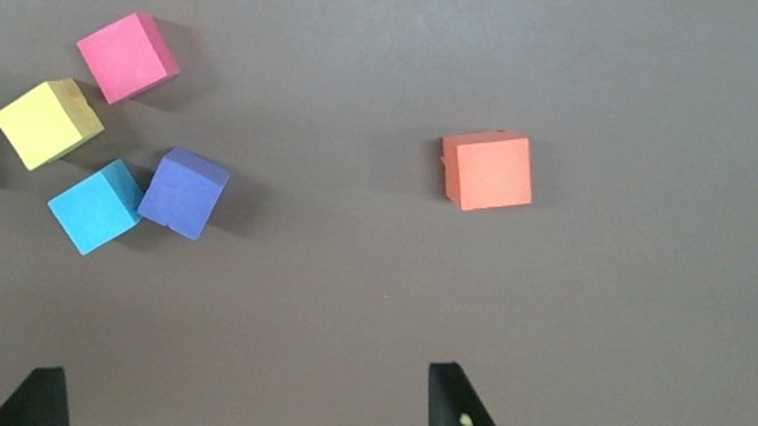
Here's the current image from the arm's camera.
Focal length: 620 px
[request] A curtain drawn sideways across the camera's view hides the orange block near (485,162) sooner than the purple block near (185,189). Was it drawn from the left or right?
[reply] right
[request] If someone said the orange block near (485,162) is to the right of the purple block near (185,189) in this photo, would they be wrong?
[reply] no
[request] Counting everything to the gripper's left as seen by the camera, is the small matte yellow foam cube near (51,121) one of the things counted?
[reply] yes
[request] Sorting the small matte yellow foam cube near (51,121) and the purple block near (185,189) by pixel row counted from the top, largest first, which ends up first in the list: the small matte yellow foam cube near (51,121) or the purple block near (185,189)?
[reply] the purple block
